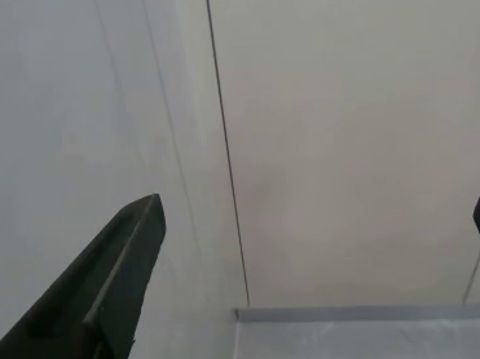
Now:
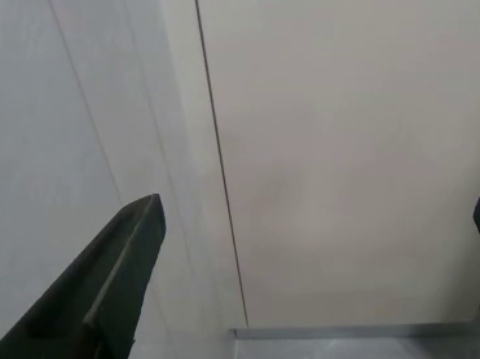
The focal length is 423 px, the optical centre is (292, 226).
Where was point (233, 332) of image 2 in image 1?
[235, 312]
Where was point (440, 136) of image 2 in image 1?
[428, 123]
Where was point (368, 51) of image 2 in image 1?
[359, 44]
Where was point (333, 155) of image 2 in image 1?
[329, 142]
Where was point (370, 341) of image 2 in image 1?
[367, 325]
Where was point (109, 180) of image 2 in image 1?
[131, 151]
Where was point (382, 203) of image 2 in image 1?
[375, 188]
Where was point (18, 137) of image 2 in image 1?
[66, 103]
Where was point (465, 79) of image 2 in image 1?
[449, 70]
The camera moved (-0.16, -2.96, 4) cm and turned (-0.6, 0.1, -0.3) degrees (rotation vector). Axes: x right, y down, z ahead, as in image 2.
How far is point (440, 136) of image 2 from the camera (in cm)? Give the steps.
In image 1: (428, 123)
Lens distortion: small
With the camera's turn undone = (428, 123) rotated by (0.6, -0.1, 0.3) degrees = (428, 119)
Parallax in y = 119 - 136 = -17 px
Pixels from centre = 119 - 226 = -107 px
Depth = (focal length · move down - pixels from centre · move ahead) / parallax = (423 · (-2.96) - (-107) · 4) / (-17) = (-1252.08 - (-428)) / (-17) = -824.08 / (-17) = 48.5 cm
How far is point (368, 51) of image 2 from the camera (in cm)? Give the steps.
In image 1: (359, 44)
Lens distortion: small
With the camera's turn undone = (359, 44) rotated by (0.6, -0.1, 0.3) degrees = (360, 39)
Parallax in y = 39 - 51 = -12 px
Pixels from centre = 39 - 226 = -187 px
Depth = (focal length · move down - pixels from centre · move ahead) / parallax = (423 · (-2.96) - (-187) · 4) / (-12) = (-1252.08 - (-748)) / (-12) = -504.08 / (-12) = 42.0 cm
